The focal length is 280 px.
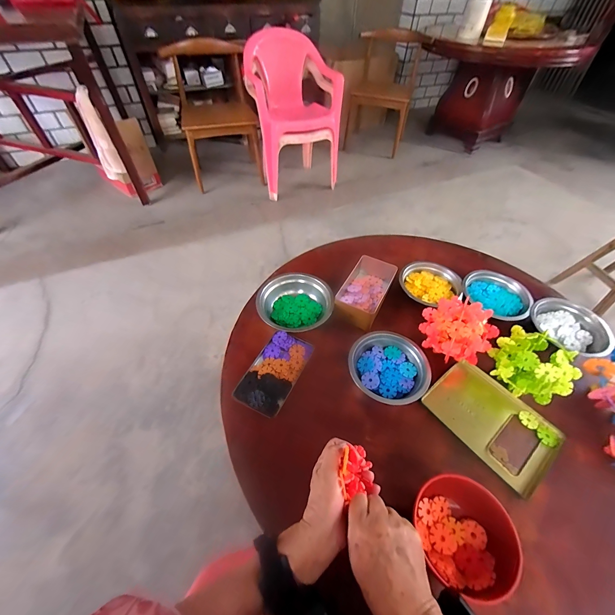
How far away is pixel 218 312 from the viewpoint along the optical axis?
127.2 centimetres

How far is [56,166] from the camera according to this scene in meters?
1.653

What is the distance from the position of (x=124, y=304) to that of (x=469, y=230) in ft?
5.871

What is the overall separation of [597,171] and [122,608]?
2917mm

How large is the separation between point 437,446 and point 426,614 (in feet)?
0.813

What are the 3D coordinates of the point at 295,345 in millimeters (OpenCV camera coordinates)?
(-25, 77, 578)

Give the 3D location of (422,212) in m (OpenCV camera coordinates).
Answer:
(0.712, -0.585, 1.752)

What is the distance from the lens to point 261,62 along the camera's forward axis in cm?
153.1

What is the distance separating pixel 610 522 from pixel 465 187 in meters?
1.942

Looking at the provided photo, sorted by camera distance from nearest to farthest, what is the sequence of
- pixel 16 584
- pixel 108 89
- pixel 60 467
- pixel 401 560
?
pixel 401 560, pixel 16 584, pixel 60 467, pixel 108 89

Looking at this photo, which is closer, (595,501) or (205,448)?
(595,501)

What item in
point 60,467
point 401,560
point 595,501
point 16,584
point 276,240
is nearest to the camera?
point 401,560

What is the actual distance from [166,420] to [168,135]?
1.948m

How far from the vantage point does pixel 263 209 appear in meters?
1.775

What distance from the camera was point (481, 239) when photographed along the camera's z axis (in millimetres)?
1540

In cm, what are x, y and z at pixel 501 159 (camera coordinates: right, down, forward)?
(142.0, -108.2, 208.0)

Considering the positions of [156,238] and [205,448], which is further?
[156,238]

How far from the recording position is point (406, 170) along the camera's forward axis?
2.013m

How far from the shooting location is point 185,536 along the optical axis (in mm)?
782

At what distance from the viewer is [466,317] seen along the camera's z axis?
49.2cm

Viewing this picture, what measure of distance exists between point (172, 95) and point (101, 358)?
179.0cm

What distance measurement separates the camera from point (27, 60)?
5.138ft
